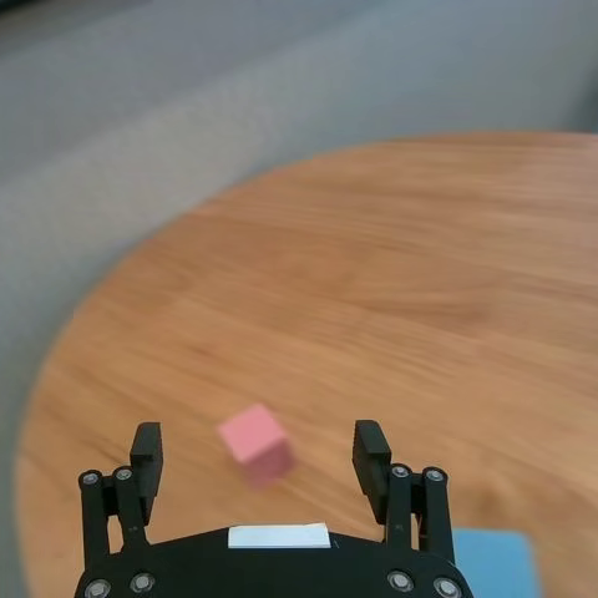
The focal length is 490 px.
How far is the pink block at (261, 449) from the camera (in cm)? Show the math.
Actual size ≈ 4.1 cm
Opposite edges: (240, 412), (277, 476)
Apparent size = √((277 − 240)² + (476 − 412)²) = 74 px
Distance = focal length × actual size / apparent size = 490 × 4.1 / 74 = 27.1 cm
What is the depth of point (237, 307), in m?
0.411
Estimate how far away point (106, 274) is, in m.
0.512
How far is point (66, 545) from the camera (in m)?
0.283
